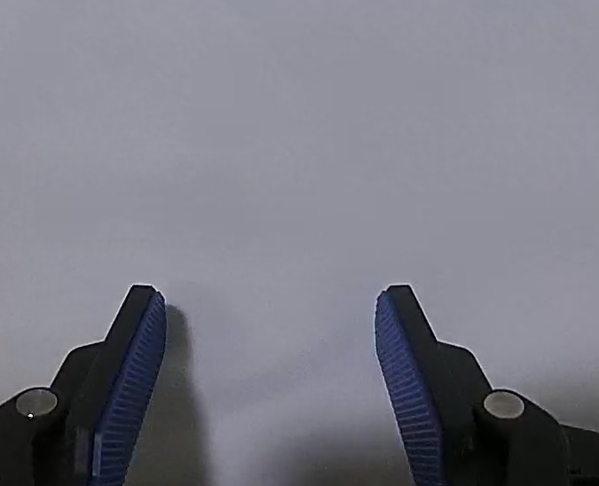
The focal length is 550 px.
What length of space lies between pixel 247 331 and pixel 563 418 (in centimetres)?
7.5

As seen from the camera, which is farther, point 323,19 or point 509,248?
point 323,19

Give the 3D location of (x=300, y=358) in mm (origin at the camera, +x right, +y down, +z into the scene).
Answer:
(0, 26, 121)

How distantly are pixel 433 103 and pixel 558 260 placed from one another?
0.168 feet

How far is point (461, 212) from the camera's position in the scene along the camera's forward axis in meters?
0.126

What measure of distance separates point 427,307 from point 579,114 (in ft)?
0.219

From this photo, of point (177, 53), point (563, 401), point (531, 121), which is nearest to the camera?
point (563, 401)

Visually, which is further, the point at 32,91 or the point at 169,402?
the point at 32,91

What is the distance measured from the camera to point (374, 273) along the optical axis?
0.408ft

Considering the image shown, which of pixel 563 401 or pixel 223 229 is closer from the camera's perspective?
pixel 563 401

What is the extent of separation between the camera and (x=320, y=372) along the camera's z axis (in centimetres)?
11.9

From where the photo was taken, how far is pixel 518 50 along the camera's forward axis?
138mm

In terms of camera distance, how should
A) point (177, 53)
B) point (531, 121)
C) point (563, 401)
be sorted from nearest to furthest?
point (563, 401) → point (531, 121) → point (177, 53)

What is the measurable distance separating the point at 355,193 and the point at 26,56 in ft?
0.393

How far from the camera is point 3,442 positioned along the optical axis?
67 millimetres

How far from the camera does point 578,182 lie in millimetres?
126

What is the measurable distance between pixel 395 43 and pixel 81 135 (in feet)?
0.305

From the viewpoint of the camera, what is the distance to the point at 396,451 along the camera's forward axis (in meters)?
0.113

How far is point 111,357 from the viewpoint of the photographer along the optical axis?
0.298 ft

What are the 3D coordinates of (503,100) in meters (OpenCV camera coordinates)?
(0.054, -0.036, 0.134)

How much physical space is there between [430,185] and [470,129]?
0.019 m

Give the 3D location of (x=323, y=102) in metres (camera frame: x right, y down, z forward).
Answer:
(0.006, -0.037, 0.140)

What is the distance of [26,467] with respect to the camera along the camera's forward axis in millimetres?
64
